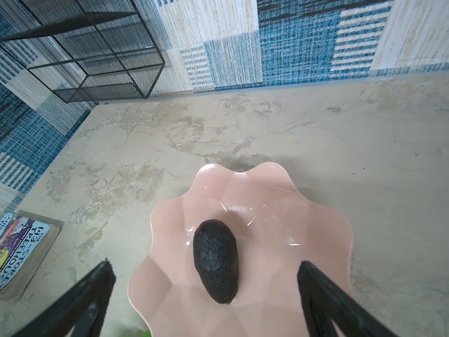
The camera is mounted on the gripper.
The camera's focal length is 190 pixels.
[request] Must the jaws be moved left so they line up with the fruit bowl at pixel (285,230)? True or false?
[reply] false
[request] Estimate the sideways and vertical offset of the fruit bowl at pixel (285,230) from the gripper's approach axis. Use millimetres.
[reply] right: 105 mm; down: 90 mm
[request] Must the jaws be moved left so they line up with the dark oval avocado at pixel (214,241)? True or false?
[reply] false
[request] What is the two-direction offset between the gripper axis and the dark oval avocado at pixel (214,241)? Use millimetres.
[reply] right: 14 mm; down: 92 mm
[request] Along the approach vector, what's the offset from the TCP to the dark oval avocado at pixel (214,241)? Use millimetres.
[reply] roughly 105 mm
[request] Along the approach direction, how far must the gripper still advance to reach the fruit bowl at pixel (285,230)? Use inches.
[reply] roughly 4.7 in
